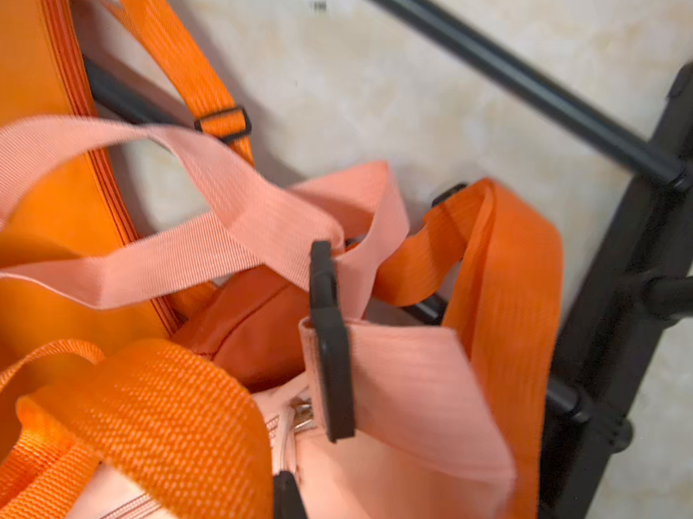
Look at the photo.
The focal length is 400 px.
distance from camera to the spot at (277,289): 20.8 cm
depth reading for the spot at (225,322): 19.8 cm
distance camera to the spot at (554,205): 32.5 cm
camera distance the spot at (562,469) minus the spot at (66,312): 5.3 cm
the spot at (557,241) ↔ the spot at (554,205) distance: 7.9 cm
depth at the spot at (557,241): 25.7 cm
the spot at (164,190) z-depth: 25.1 cm
